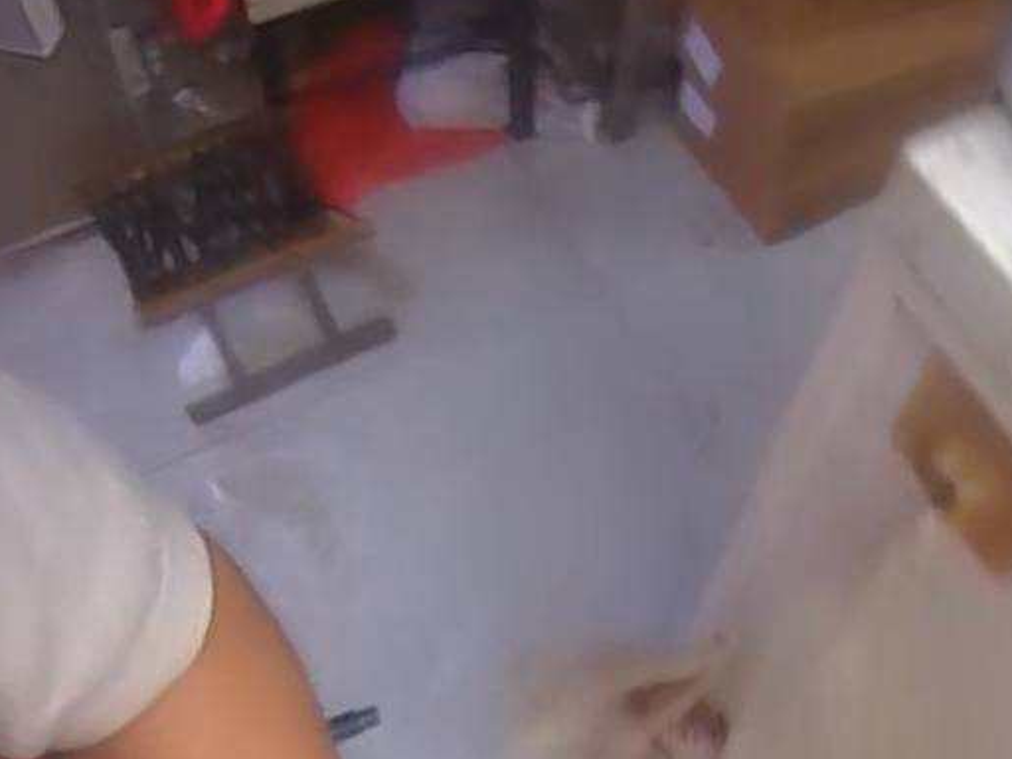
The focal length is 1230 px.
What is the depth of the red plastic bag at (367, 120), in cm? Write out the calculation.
Opposite edges: (346, 208), (498, 132)
True size ~ 22.3 cm
Size in the image = sqrt((498 - 346)**2 + (208 - 132)**2) = 170 px
Depth = focal length * true size / size in the image = 1230 * 22.3 / 170 = 161.3 cm
